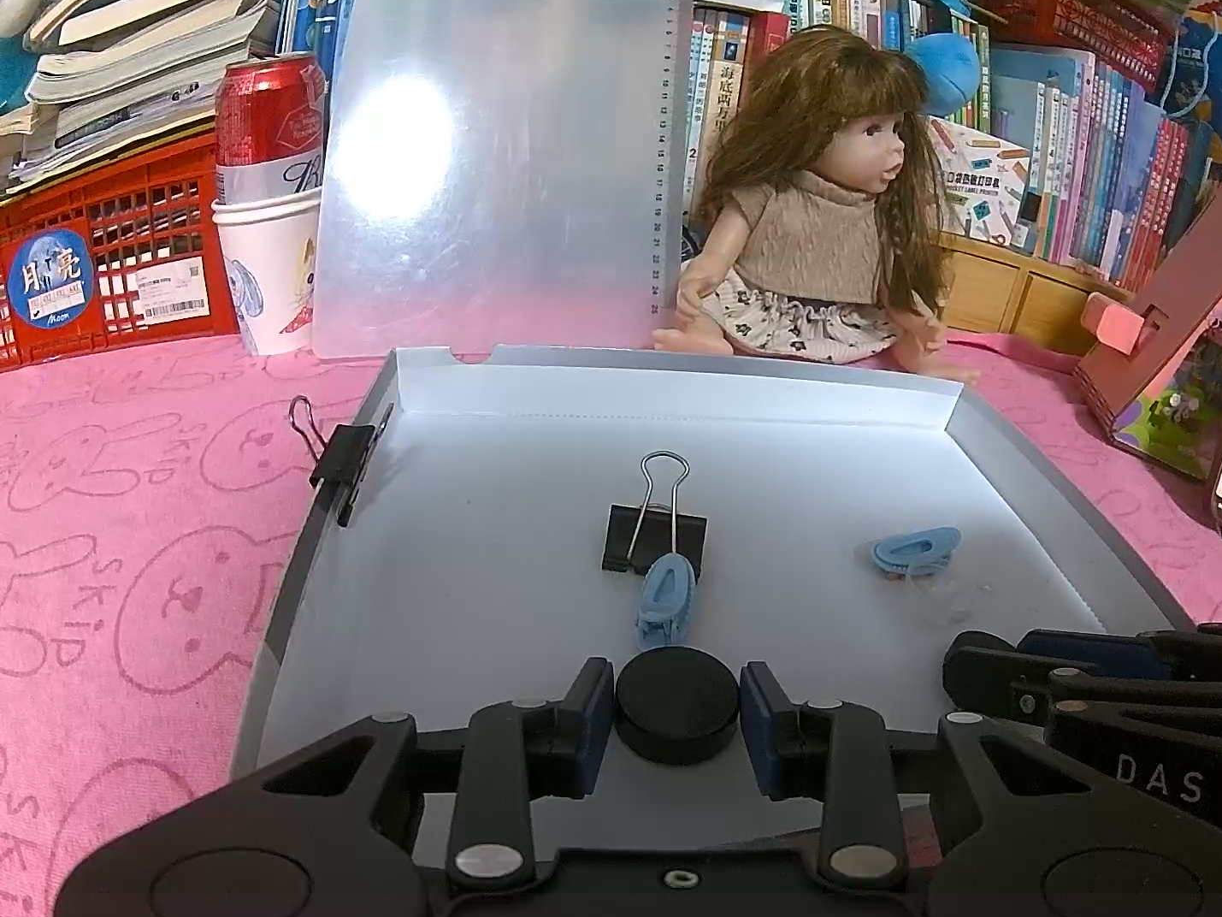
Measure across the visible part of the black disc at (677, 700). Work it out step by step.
Actual size ≈ 3.0 cm
Edges: (677, 647), (677, 764)
Size in pixels = 764 - 647 = 117 px
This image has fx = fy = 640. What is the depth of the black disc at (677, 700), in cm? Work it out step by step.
Distance = focal length · actual size / size in pixels = 640 · 3.0 / 117 = 16.4 cm
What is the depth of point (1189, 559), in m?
0.29
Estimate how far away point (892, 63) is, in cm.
29.9
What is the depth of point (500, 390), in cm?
27.7
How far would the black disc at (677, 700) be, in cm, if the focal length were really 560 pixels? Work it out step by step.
Distance = focal length · actual size / size in pixels = 560 · 3.0 / 117 = 14.4 cm
